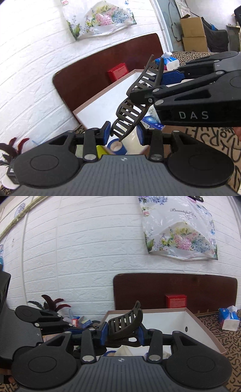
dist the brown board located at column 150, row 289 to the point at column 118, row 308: 168mm
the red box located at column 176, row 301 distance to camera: 449mm
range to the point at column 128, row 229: 440mm
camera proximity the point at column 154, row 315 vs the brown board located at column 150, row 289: the point at column 154, row 315
